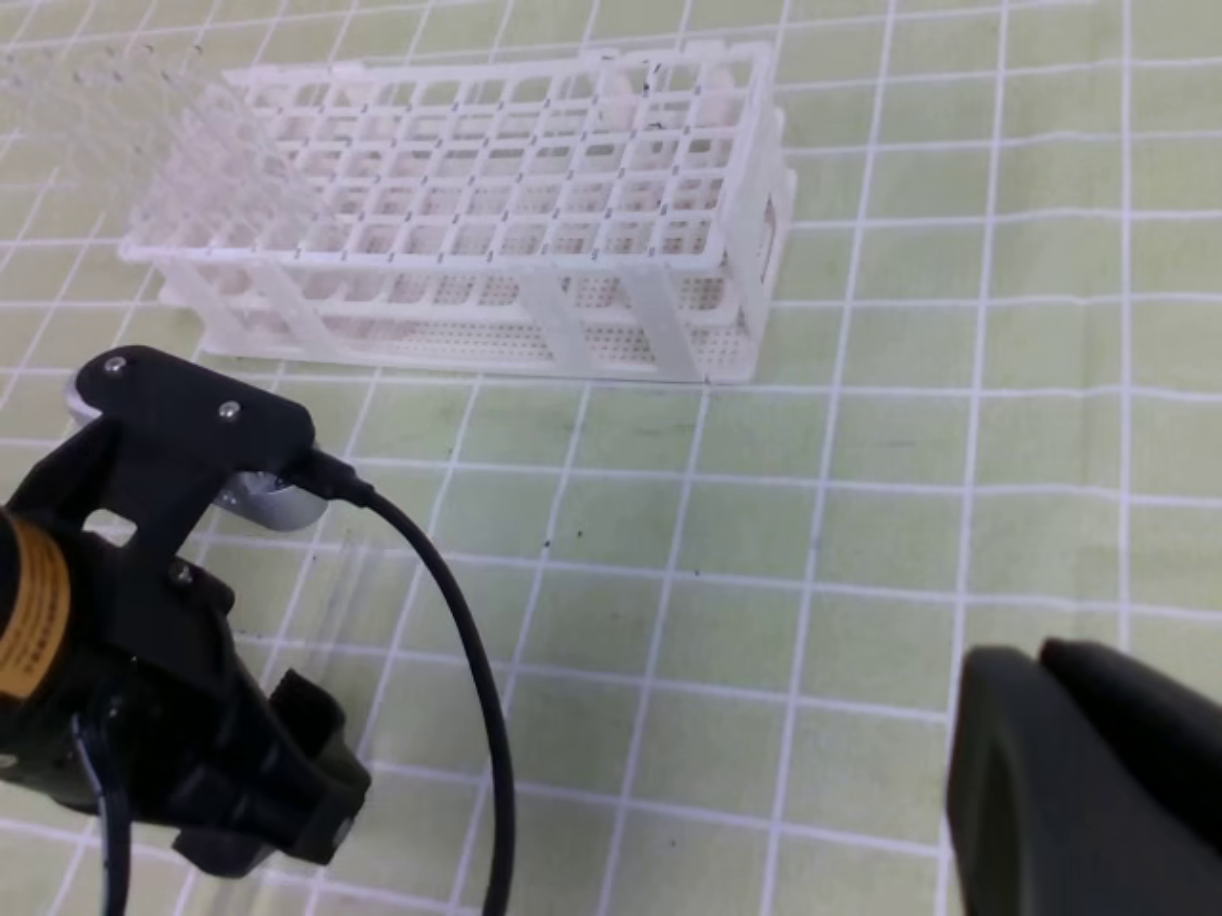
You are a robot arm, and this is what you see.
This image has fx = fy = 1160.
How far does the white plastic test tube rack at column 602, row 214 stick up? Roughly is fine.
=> Approximately 7 centimetres
